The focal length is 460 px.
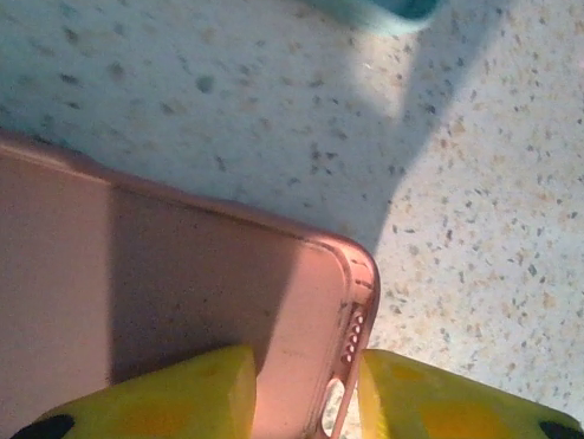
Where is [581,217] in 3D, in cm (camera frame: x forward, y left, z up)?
(16.1, -10.3, 0.1)

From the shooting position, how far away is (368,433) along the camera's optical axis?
0.271 ft

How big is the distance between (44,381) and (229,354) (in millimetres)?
30

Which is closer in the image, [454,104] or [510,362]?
[454,104]

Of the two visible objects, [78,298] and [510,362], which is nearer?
[78,298]

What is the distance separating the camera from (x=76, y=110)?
0.240 feet

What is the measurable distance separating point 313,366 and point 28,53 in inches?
3.13

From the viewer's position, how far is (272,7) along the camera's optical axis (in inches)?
3.46

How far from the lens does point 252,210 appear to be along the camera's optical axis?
0.089 m

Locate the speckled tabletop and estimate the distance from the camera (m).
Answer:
(487, 217), 0.132 m

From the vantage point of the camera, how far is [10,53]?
0.067 meters

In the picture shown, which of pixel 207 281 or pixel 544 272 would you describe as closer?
pixel 207 281

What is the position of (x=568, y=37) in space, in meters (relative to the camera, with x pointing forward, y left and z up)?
(0.141, -0.088, 0.058)

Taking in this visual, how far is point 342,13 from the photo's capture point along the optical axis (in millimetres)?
92

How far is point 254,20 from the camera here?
0.284 feet

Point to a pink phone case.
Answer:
(97, 264)

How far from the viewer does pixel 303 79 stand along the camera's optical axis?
3.69 inches

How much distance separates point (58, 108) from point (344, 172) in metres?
0.058

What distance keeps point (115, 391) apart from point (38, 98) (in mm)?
46
